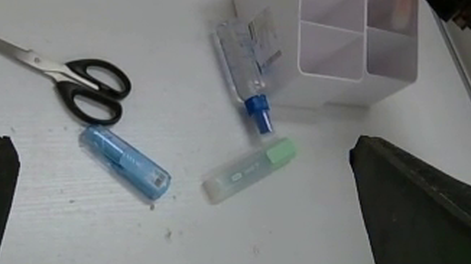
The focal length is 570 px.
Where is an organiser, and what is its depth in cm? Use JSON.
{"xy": [315, 6], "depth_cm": 62.4}
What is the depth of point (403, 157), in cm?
12.1
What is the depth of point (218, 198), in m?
0.516
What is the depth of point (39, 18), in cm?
50.5
